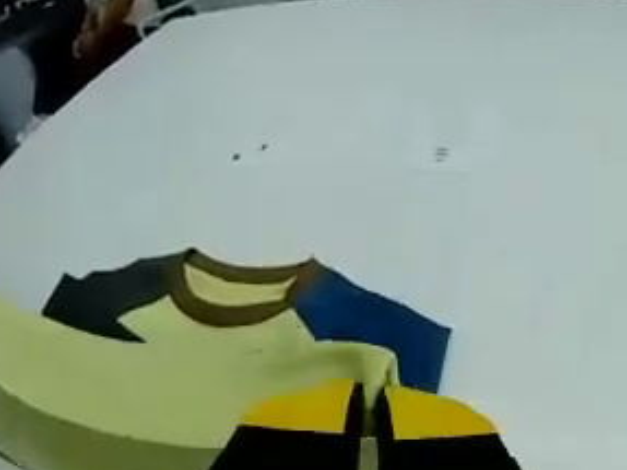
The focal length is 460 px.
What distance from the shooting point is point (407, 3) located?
0.81 metres

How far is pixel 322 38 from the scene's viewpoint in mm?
742

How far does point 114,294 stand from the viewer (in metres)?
0.39

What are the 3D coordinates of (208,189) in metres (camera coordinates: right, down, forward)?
(-0.113, -0.047, 0.487)

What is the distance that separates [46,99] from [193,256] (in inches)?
76.72

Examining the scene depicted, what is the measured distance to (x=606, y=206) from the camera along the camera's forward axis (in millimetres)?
351

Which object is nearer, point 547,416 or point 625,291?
point 547,416

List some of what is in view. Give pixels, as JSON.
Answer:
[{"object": "T-shirt", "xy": [136, 372]}]

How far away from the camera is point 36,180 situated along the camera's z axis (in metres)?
0.59

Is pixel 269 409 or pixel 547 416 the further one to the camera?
pixel 547 416

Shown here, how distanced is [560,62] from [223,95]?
49.2 centimetres

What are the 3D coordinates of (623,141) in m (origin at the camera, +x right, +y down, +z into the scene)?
(0.331, -0.092, 0.406)

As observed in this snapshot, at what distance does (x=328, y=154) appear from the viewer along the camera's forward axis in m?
0.49

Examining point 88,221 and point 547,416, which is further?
point 88,221

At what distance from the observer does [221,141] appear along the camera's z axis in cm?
55.3

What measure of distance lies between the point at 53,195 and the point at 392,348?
1.598 feet

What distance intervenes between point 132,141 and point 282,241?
33.0 cm

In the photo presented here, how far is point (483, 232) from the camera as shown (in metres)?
0.37
